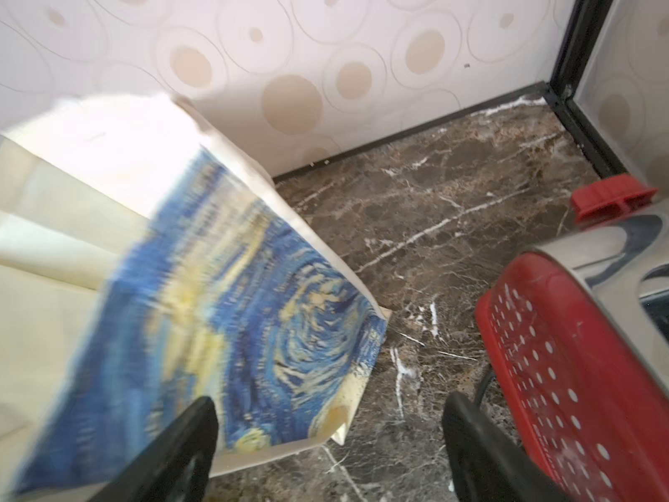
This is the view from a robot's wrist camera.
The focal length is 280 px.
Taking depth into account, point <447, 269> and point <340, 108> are 31.3 cm apart.
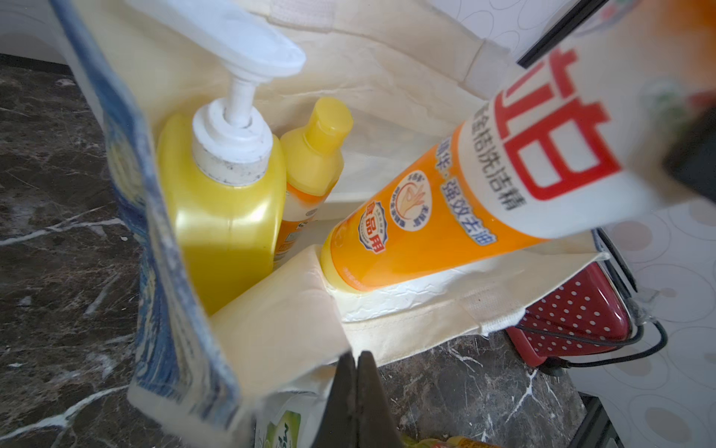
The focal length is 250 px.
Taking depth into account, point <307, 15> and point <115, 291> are 30.6 cm apart.
